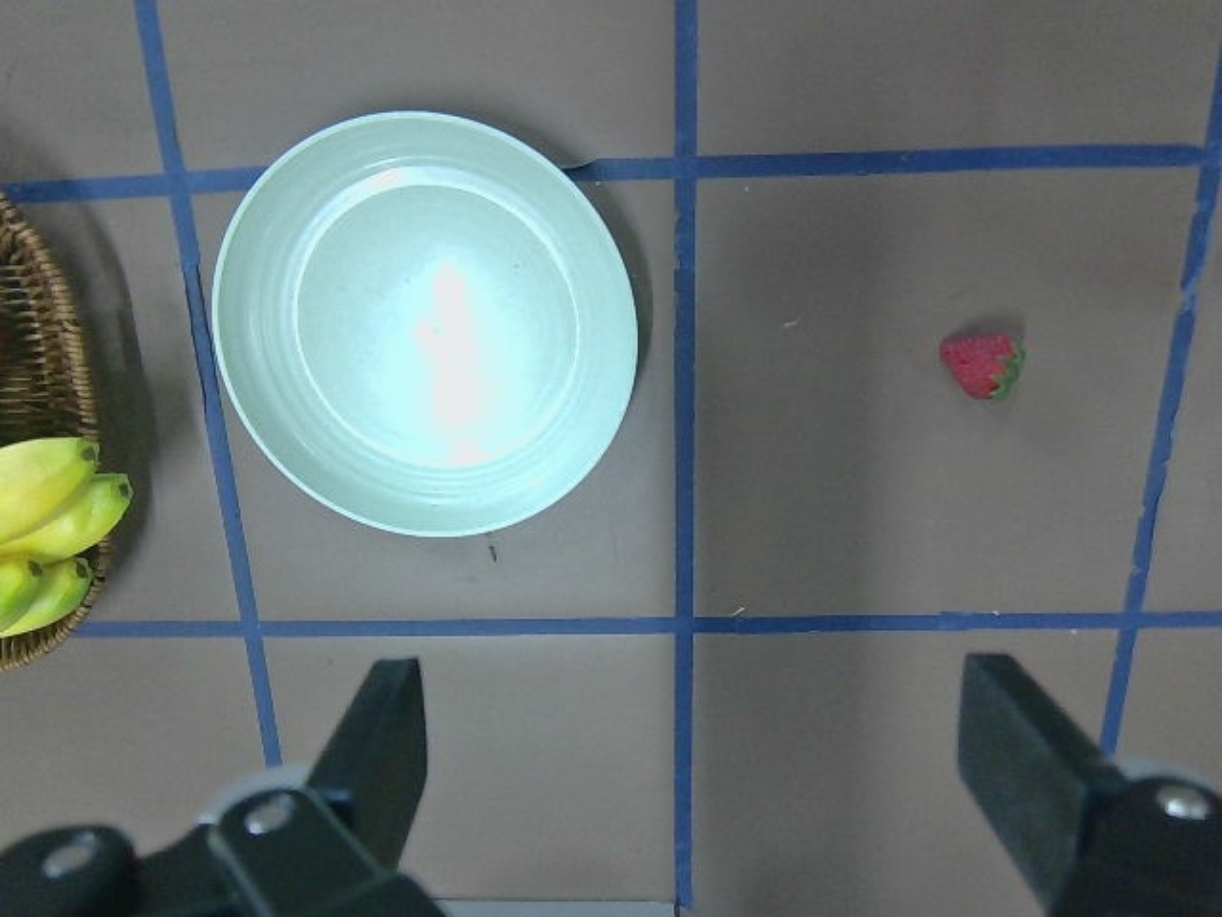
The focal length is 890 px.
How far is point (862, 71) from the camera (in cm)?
39.4
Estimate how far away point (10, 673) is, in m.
0.51
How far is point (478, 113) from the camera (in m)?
0.40
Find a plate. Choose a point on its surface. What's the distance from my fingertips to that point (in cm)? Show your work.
Where the fingertips would meet: at (690, 672), depth ≈ 15.9 cm
Plate: at (426, 316), depth ≈ 42.7 cm
Ahead = object depth - fingertip depth = 42.7 - 15.9 = 26.8 cm
Right of the fingertips ≈ -10.7 cm
Down from the fingertips ≈ -10.5 cm
Straight-line distance = sqrt(ahead^2 + right^2 + down^2) = sqrt(26.8^2 + (-10.7)^2 + (-10.5)^2) = 30.7 cm
